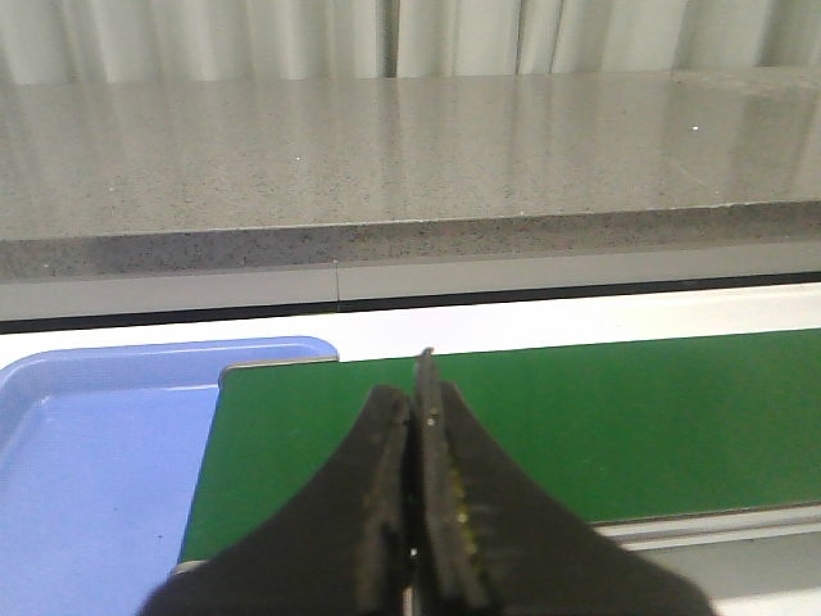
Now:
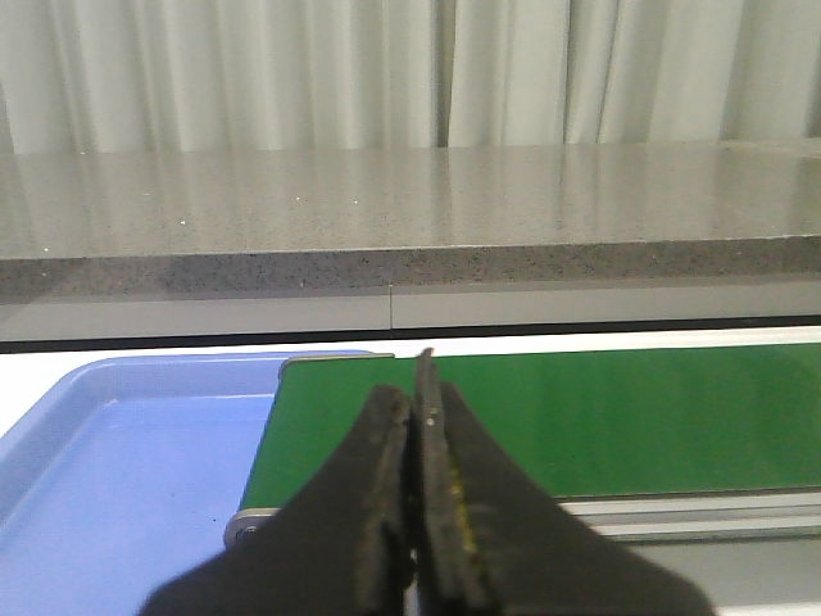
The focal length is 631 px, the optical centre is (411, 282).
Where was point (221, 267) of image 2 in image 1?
[154, 246]
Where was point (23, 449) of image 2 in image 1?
out of view
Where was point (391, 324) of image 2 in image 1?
[338, 296]
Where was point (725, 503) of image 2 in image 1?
[649, 527]
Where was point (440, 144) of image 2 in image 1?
[388, 73]
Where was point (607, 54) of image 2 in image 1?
out of view
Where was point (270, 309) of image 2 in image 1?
[210, 287]
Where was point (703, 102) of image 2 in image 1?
[660, 30]
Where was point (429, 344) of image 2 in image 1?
[376, 317]
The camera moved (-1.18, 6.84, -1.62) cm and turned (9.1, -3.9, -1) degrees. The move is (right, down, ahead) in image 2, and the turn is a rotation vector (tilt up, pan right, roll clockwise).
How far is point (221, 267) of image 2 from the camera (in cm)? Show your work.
In image 1: (154, 246)
Lens distortion: small
With the camera's turn undone = (154, 246) rotated by (-9.1, 3.9, 1) degrees = (202, 342)
Parallax in y = 342 − 267 = 75 px
Pixels from centre = 342 − 282 = 60 px
Depth = (focal length × move down − pixels from centre × move ahead) ÷ parallax = (631 × 6.84 − 60 × (-1.62)) ÷ 75 = (4316.04 − (-97.2)) ÷ 75 = 4413.24 ÷ 75 = 58.8 cm
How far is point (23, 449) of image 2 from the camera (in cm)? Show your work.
In image 1: out of view, so can't triangulate
Depth by eye ≈ 41.7 cm
